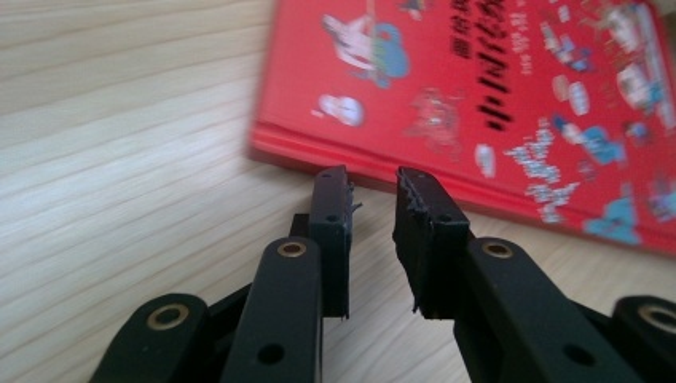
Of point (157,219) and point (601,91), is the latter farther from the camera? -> Yes.
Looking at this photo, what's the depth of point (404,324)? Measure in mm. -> 113
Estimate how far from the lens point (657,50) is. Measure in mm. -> 216
